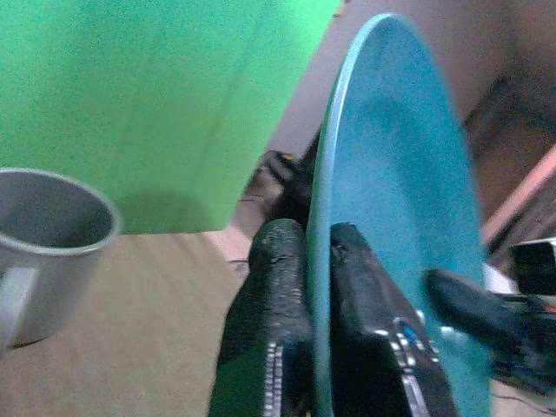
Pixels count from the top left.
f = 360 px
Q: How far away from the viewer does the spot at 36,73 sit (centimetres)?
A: Close to 24.2 centimetres.
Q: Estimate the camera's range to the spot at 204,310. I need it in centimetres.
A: About 35.0 centimetres.
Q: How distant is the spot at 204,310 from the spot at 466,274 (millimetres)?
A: Around 238 millimetres, point to point.
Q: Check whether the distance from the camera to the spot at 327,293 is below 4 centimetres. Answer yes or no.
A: no
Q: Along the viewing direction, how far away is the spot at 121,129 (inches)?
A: Approximately 12.0 inches.
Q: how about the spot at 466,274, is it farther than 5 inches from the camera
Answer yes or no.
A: yes
